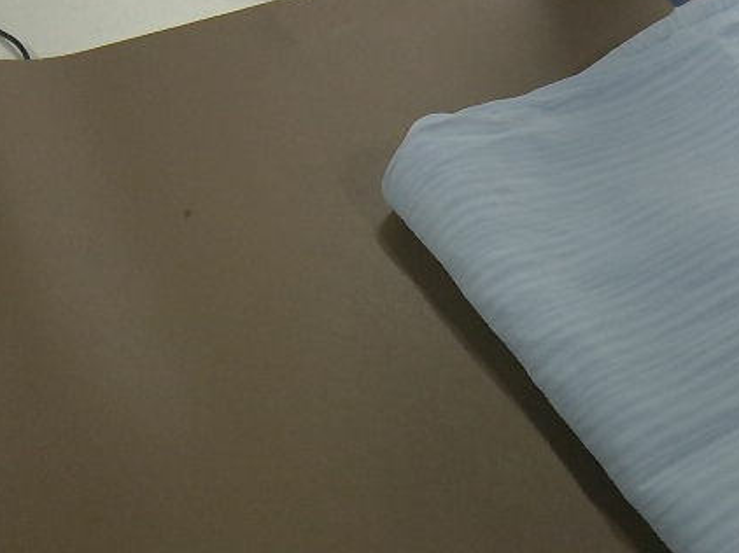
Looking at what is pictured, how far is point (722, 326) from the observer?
30.1 centimetres

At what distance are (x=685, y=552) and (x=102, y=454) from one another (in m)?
0.190

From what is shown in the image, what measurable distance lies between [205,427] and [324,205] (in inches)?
4.29

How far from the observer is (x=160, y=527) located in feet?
0.838

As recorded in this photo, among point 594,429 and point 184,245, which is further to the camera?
point 184,245

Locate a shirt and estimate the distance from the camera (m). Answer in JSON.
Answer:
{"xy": [734, 335], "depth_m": 0.298}

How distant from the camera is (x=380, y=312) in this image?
308 millimetres

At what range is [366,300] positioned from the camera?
0.311 metres

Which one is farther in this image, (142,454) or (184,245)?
(184,245)

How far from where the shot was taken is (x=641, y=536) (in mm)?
259

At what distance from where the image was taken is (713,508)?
252 mm

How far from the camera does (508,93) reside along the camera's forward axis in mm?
384

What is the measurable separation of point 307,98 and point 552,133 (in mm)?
112

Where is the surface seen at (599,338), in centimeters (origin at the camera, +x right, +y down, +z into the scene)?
(8.2, 2.2, 28.9)

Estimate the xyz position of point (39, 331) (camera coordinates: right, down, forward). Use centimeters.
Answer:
(-12.0, 2.0, 29.8)

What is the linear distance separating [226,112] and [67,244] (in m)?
0.094

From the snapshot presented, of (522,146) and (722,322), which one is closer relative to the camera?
(722,322)

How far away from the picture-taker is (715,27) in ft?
1.293
